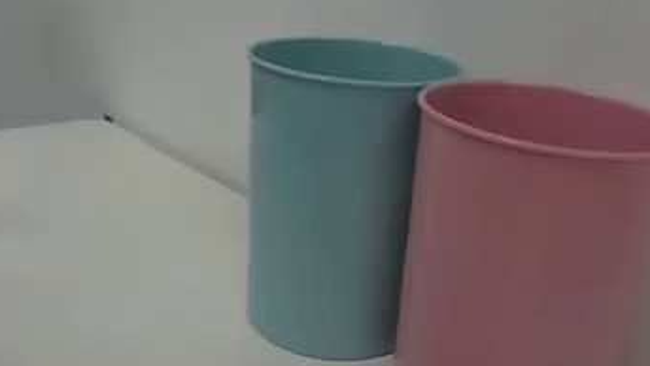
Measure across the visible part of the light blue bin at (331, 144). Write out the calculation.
Physical size ≈ 26.5 cm
Edge pixels: (340, 359), (355, 42)
Size in pixels = √((355 − 340)² + (359 − 42)²) = 317 px
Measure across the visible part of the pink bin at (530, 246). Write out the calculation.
Physical size ≈ 14.3 cm
Edge pixels: (406, 267), (637, 288)
Size in pixels = √((637 − 406)² + (288 − 267)²) = 232 px
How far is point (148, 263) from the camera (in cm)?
70.8
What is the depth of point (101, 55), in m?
1.077
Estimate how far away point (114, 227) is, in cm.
77.1
